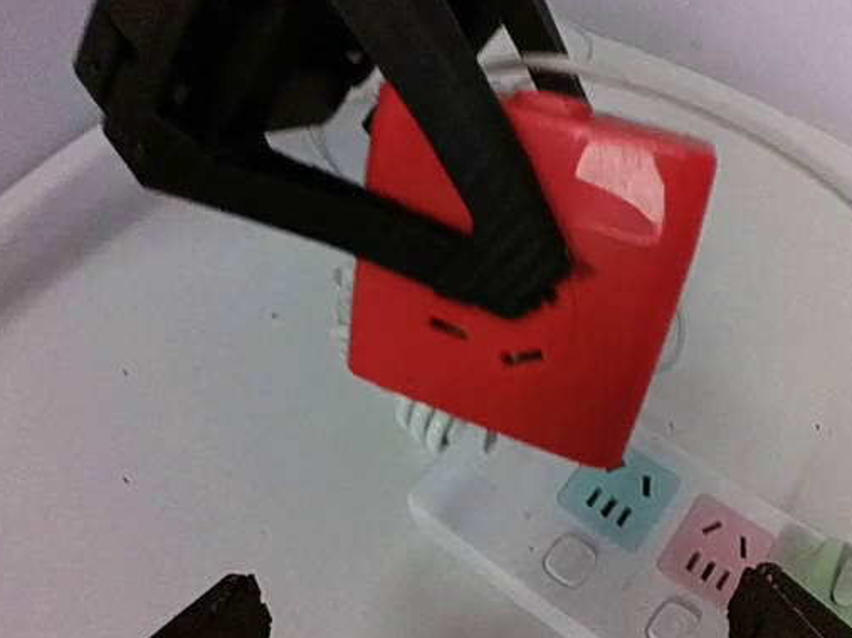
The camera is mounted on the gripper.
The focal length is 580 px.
Prompt: Plotting raw top-origin pixel (x, y) centers on a standard y-up chart, which point sits nearer the chart's top, the long white socket at [531, 529] or the red cube-shaped plug at [548, 303]?
Response: The long white socket.

Prompt: In image coordinates where y increases downward, which object has the smaller y value: the long white socket at [531, 529] or the red cube-shaped plug at [548, 303]?
Response: The red cube-shaped plug.

